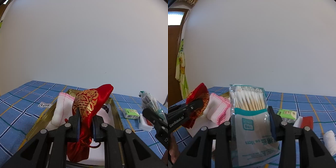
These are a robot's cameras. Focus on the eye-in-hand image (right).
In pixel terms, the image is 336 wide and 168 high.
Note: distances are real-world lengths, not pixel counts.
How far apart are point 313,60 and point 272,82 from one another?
310 millimetres

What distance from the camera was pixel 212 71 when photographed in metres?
0.63

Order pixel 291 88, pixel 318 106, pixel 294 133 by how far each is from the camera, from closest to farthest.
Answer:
1. pixel 294 133
2. pixel 318 106
3. pixel 291 88

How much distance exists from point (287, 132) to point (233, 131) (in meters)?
0.06

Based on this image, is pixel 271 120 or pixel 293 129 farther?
pixel 271 120

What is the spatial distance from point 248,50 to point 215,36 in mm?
353

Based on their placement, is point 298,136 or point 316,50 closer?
point 298,136

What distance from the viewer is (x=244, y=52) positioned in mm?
482

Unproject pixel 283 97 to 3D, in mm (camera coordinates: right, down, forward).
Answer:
(177, 72, 416)

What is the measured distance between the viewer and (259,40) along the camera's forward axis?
0.42 meters

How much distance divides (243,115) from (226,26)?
64.7 cm

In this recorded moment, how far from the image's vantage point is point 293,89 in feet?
1.51

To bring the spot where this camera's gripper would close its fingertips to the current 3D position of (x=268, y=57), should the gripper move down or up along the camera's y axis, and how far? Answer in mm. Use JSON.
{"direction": "up", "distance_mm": 201}

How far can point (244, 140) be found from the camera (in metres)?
0.07

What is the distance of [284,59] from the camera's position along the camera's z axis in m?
0.42

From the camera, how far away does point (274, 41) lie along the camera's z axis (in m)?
0.40

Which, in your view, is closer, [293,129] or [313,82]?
[293,129]

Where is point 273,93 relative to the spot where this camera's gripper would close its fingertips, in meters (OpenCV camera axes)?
(0.127, 0.013, 0.349)

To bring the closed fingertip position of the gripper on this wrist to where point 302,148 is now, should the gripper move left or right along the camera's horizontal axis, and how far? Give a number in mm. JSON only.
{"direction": "right", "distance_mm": 41}

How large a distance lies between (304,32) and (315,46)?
108mm

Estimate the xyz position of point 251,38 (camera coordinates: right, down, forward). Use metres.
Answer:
(-0.008, -0.286, 0.439)

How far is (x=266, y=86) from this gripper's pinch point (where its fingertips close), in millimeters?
387

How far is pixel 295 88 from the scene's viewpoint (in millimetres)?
455

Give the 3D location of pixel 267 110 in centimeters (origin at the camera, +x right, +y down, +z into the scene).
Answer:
(2.0, 3.5, 10.0)

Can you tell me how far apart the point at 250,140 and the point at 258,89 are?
0.07 metres

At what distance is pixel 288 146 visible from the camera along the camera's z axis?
4.5 centimetres

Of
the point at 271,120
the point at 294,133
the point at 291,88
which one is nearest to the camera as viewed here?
the point at 294,133
